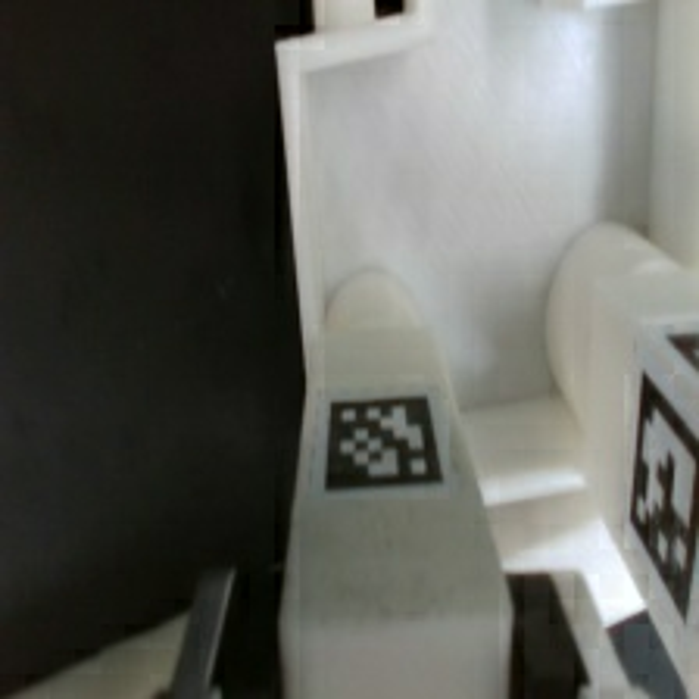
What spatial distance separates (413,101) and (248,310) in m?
0.06

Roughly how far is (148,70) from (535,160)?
4.30 inches

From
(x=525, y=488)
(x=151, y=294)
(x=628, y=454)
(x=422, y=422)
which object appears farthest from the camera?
(x=151, y=294)

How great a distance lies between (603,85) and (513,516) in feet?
0.23

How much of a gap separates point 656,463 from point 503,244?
0.06m

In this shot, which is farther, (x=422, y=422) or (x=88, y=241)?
(x=88, y=241)

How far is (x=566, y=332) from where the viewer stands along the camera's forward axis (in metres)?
0.13

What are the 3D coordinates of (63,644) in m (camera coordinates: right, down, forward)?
(-0.103, 0.060, 0.175)

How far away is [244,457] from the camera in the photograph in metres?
0.16

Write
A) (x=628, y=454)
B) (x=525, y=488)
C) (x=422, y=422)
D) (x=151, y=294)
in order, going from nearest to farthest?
(x=422, y=422) < (x=628, y=454) < (x=525, y=488) < (x=151, y=294)

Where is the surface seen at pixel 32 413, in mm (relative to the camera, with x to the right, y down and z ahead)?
(-103, 13, 158)

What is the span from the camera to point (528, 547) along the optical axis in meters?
0.13

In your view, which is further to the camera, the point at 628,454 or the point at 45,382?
the point at 45,382

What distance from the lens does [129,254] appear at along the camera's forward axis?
0.486 ft

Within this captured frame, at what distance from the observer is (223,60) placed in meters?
0.14

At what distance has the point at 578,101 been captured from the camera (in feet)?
0.45

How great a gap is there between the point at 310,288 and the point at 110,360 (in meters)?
0.08

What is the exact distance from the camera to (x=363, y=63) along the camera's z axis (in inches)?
5.26

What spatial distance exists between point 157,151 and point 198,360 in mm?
37

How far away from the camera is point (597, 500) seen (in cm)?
11.9

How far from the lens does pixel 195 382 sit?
0.513 ft

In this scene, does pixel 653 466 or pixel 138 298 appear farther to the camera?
pixel 138 298

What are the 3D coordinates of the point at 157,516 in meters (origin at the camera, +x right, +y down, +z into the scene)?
(-0.066, 0.033, 0.166)
